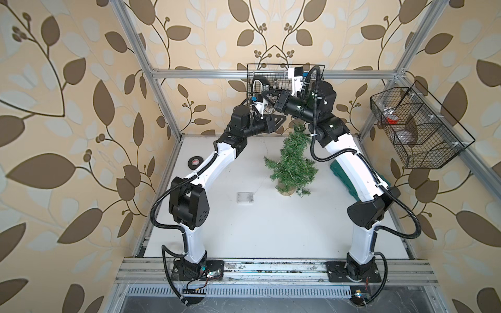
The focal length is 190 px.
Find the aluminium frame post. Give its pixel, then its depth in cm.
(172, 129), 120.2 cm
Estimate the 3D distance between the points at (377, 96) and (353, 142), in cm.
49.1
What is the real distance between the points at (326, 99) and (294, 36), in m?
0.494
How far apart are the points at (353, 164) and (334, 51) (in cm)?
62.7
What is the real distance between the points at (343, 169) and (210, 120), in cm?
87.9
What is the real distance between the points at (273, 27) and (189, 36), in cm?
36.6
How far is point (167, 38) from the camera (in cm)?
83.8
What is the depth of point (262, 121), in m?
0.709
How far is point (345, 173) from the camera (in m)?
0.530
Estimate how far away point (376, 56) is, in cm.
88.9
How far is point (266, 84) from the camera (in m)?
0.839
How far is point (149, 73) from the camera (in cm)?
92.7
